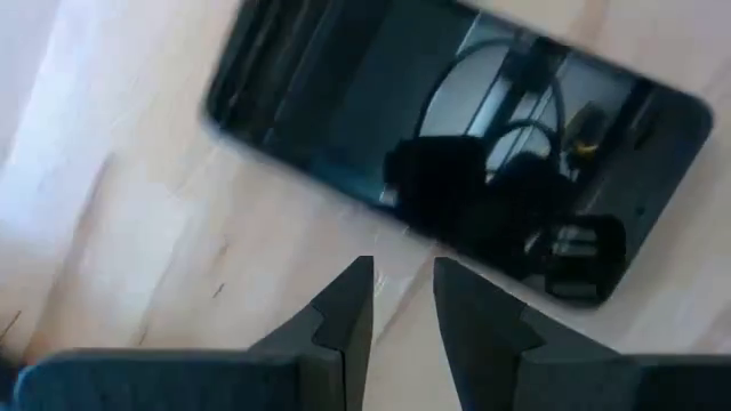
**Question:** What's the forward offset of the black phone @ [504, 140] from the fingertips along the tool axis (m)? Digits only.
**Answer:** 0.030

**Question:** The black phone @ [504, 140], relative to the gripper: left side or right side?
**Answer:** right

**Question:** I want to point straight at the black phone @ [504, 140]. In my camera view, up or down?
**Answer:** up

